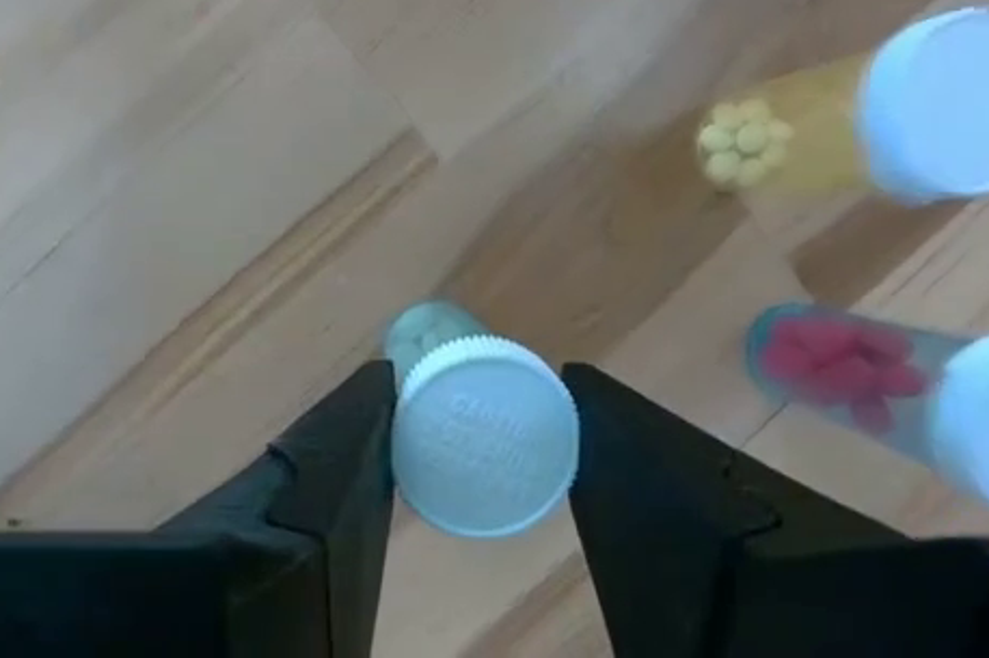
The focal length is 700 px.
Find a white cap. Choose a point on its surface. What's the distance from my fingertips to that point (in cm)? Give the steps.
Where the fingertips would meet: at (490, 398), depth ≈ 11.0 cm
White cap: at (482, 436), depth ≈ 8.5 cm
Forward = object depth - fingertip depth = 8.5 - 11.0 = -2.5 cm
Right of the fingertips ≈ -0.3 cm
Down from the fingertips ≈ 0.1 cm
Straight-line distance = √(forward² + right² + down²) = √((-2.5)² + (-0.3)² + 0.1²) = 2.5 cm
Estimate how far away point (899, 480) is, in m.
0.172
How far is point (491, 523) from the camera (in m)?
0.085
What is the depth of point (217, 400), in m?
0.151
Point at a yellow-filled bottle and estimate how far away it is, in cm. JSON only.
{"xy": [940, 98], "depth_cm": 9.5}
